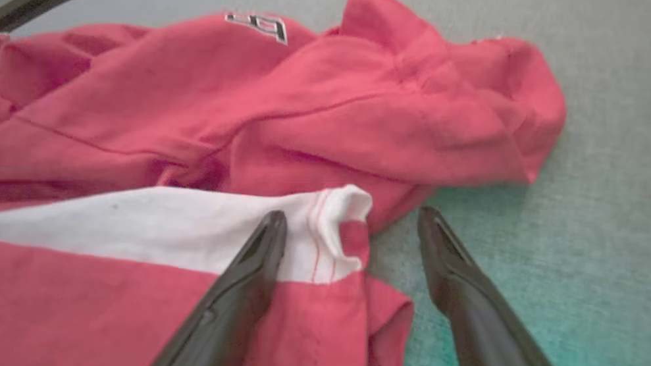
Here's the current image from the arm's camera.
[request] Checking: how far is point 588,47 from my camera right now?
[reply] About 18.2cm.
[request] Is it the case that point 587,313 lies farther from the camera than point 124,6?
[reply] Nope.
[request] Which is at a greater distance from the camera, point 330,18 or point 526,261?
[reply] Point 330,18.
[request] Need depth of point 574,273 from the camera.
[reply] About 10.9cm.
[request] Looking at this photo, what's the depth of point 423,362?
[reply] About 10.3cm.
